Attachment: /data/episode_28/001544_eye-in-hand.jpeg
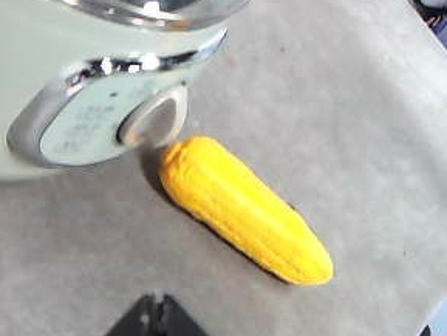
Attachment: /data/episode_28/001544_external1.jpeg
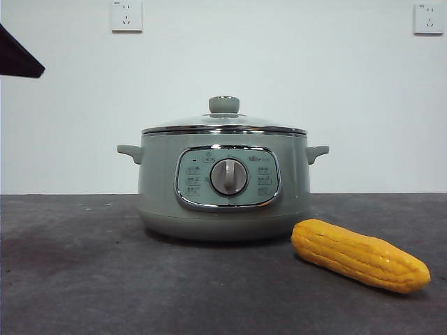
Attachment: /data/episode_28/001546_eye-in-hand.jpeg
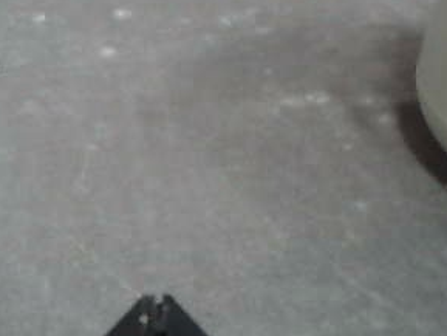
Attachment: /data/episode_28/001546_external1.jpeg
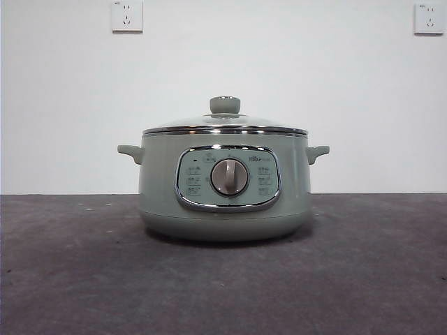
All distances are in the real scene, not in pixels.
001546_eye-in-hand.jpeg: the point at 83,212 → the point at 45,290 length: 5.3 cm
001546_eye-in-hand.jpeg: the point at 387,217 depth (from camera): 34.3 cm
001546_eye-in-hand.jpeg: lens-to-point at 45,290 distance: 28.8 cm
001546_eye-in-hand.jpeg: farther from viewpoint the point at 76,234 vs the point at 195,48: the point at 195,48
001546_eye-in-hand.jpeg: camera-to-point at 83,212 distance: 33.1 cm
